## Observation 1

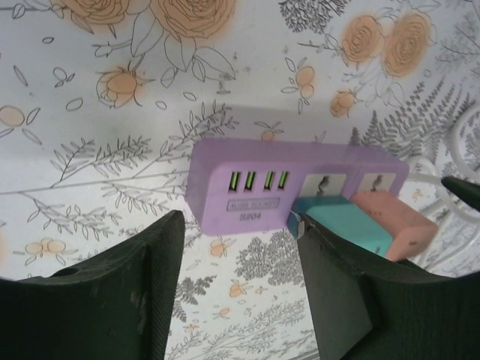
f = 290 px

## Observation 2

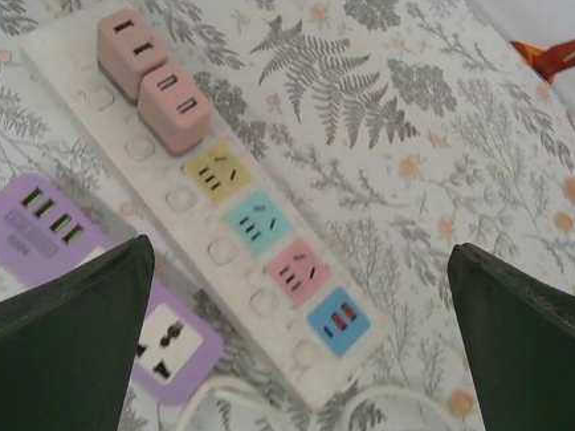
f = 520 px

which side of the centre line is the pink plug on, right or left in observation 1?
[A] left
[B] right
B
